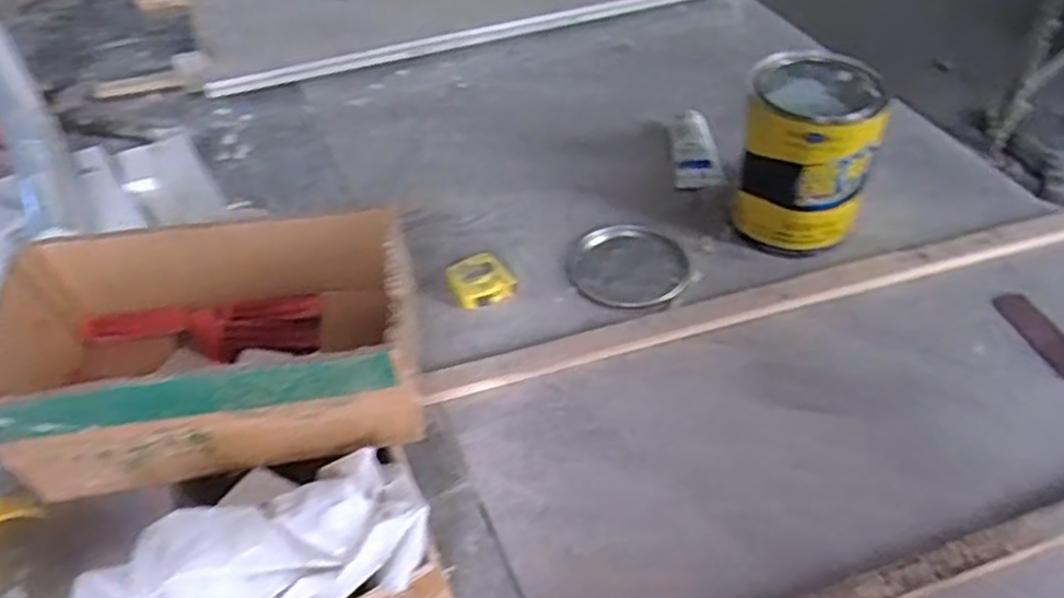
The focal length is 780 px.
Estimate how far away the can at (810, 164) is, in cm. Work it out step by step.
Edge pixels: (808, 49), (808, 254)
True size ≈ 22.0 cm
Size in pixels = 254 - 49 = 205 px
Depth = focal length × true size / size in pixels = 780 × 22.0 / 205 = 83.7 cm
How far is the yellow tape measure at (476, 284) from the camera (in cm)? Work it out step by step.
Edge pixels: (450, 292), (510, 270)
True size ≈ 6.9 cm
Size in pixels = √((510 - 450)² + (292 - 270)²) = 64 px
Depth = focal length × true size / size in pixels = 780 × 6.9 / 64 = 84.1 cm
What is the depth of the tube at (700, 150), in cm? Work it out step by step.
Edge pixels: (686, 110), (701, 189)
True size ≈ 10.4 cm
Size in pixels = √((701 - 686)² + (189 - 110)²) = 80 px
Depth = focal length × true size / size in pixels = 780 × 10.4 / 80 = 101.4 cm
